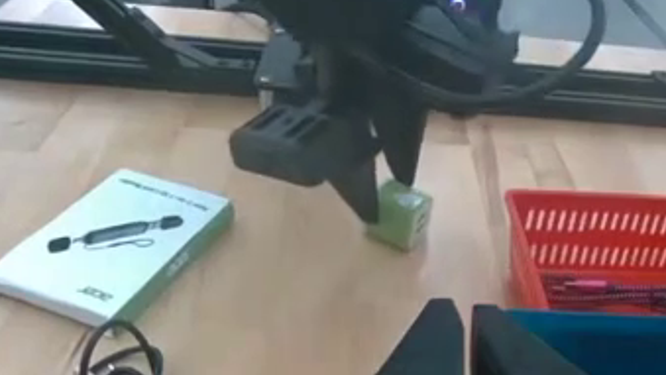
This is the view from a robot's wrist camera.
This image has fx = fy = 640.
Q: Tell which is farther away: the spot at (262, 132) or the spot at (71, 266).
A: the spot at (71, 266)
Q: Please compare the spot at (301, 169) and the spot at (633, 244) and say which is nearer to the camera.
A: the spot at (301, 169)
Q: Tell me the distance from the viewpoint to the spot at (427, 228).
A: 44.0 centimeters
